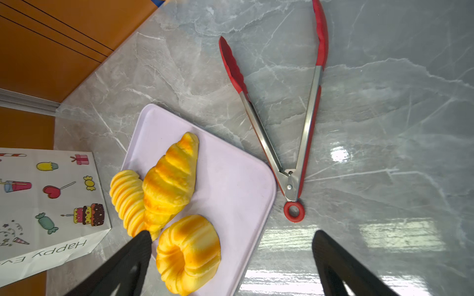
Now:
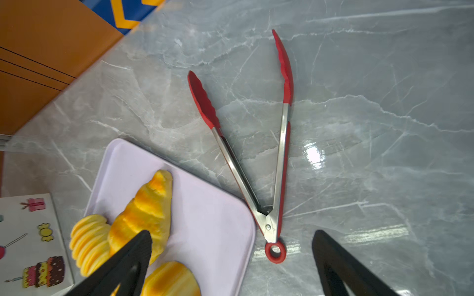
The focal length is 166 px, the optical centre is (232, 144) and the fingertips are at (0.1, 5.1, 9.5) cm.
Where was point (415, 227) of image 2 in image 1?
[449, 197]
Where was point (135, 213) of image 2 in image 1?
[166, 166]
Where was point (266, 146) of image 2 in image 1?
[293, 112]
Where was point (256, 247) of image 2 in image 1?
[275, 207]
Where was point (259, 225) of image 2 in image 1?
[280, 187]
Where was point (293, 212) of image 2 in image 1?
[316, 176]
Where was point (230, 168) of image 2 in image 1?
[256, 132]
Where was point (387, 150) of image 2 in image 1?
[428, 117]
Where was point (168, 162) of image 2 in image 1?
[196, 126]
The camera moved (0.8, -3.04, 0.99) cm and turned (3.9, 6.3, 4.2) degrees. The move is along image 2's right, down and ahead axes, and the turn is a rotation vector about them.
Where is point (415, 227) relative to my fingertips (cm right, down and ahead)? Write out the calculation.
Match in image 1: (449, 197)
Lens distortion: small
With the camera's turn undone = (449, 197) rotated by (-3.9, -6.3, -4.2) degrees = (412, 188)
Parallax in y = 188 − 227 = -39 px
Pixels from centre = 188 − 144 = 44 px
Depth = (focal length × move down − pixels from centre × move ahead) ÷ parallax = (166 × (-3.04) − 44 × 0.99) ÷ (-39) = (-504.64 − 43.56) ÷ (-39) = -548.2 ÷ (-39) = 14.1 cm
Right of the camera ≈ 15.6 cm
Down from the camera ≈ 6.6 cm
Offset = (right, down, depth) − fingertips = (15.6, 6.6, 14.1) − (0.1, 5.1, 9.5) = (15.5, 1.5, 4.6) cm
Would the fingertips close on that exact spot? no
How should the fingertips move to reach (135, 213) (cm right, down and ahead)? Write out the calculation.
Match in image 1: (166, 166)
Lens distortion: small, but non-square pixels can throw off triangulation
Depth by eye ≈ 21.6 cm
Right of the camera ≈ -12.6 cm
Down from the camera ≈ 8.4 cm
Offset = (right, down, depth) − fingertips = (-12.6, 8.4, 21.6) − (0.1, 5.1, 9.5) = (-12.7, 3.3, 12.1) cm
Would the fingertips close on that exact spot? no
